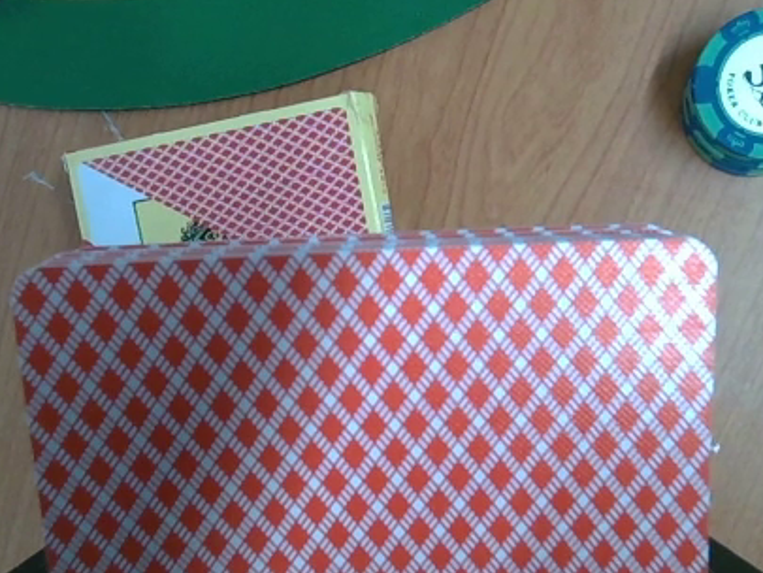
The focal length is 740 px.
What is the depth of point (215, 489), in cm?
6.7
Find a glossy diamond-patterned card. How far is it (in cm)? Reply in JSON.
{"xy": [373, 487], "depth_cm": 6.7}
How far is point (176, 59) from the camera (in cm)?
23.1
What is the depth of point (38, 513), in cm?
25.6
